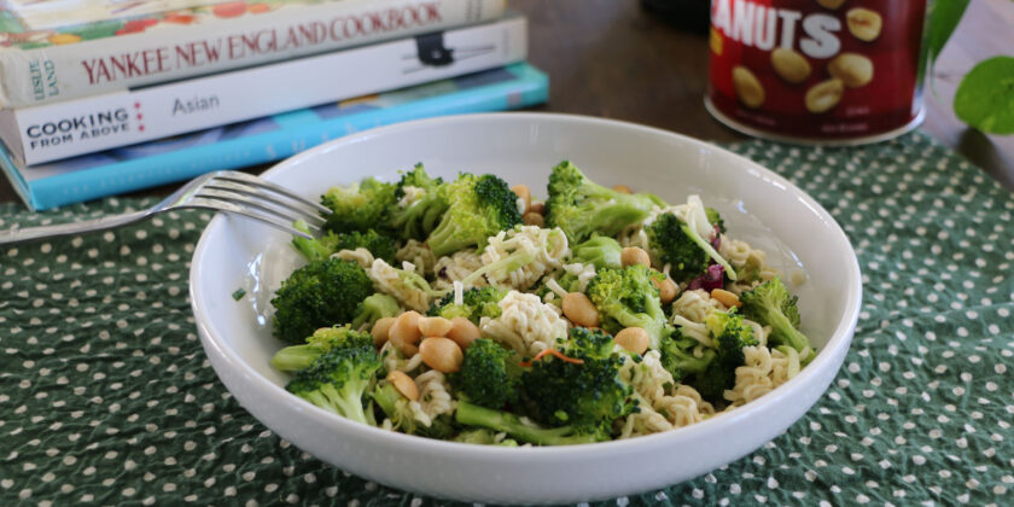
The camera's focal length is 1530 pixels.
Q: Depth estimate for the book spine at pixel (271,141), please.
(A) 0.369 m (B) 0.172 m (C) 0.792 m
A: (C) 0.792 m
